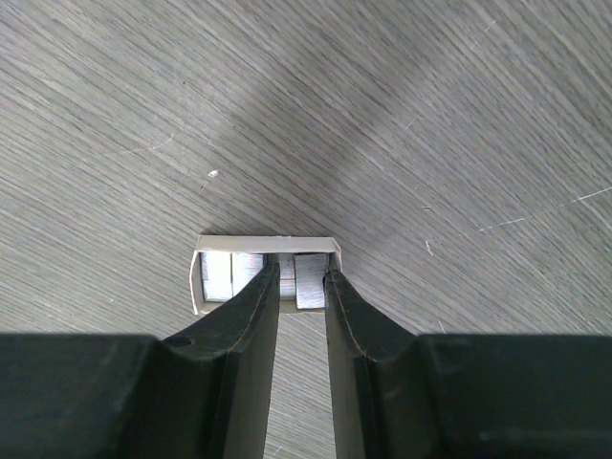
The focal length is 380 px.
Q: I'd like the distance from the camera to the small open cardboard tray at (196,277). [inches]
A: 6.1 in
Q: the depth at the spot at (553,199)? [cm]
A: 15.9 cm
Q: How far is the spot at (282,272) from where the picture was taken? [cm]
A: 15.8 cm
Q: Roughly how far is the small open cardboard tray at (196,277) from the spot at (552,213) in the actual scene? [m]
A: 0.155 m
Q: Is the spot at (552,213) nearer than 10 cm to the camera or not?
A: no
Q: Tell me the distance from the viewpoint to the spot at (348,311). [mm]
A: 96 mm
